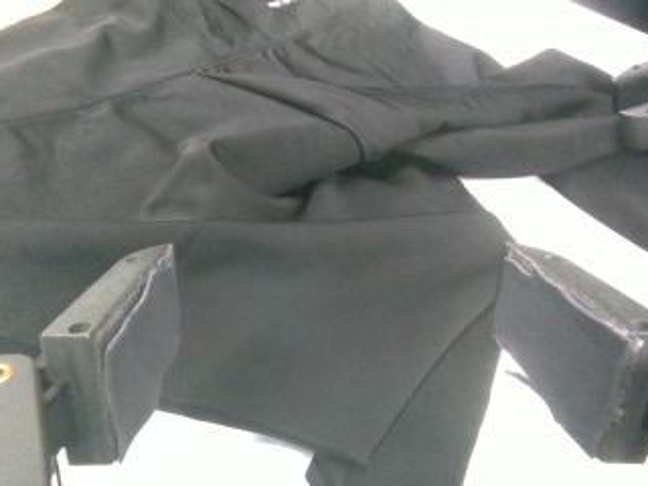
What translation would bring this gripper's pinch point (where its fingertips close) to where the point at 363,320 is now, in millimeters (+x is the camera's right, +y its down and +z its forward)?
(14, 23, 62)

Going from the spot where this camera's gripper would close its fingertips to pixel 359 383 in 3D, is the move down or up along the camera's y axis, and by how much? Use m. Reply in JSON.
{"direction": "down", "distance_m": 0.043}

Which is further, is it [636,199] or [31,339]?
[636,199]

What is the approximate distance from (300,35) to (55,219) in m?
0.21

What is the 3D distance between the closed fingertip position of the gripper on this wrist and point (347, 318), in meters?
0.07

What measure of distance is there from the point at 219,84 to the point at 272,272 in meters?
0.14

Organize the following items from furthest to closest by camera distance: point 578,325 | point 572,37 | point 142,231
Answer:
point 572,37
point 142,231
point 578,325

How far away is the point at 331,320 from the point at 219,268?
49 millimetres

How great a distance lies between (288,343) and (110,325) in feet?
0.33

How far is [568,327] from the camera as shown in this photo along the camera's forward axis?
0.08m

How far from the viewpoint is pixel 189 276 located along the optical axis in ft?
0.56

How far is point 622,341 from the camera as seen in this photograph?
2.71 inches

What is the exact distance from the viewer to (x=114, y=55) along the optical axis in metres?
0.25

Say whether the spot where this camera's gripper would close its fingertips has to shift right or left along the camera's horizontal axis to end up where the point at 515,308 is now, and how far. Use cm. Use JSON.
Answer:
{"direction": "right", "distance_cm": 3.8}

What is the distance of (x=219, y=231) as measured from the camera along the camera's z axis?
0.580 feet

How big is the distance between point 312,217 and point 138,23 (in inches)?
7.58

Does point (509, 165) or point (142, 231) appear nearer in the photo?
point (142, 231)

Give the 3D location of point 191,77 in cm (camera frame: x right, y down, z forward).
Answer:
(-7.8, -9.7, 25.3)

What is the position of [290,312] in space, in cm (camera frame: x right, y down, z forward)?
(-1.3, 2.7, 17.2)

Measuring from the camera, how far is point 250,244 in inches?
7.04

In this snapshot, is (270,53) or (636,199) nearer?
(636,199)

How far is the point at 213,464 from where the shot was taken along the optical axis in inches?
5.31

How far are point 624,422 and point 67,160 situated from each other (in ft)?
0.72

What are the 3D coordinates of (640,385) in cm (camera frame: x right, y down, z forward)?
(4.8, 2.2, 7.0)

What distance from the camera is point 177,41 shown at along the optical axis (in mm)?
273

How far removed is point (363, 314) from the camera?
7.00 inches

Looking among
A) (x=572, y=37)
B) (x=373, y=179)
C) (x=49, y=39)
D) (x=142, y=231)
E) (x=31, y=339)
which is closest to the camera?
(x=31, y=339)
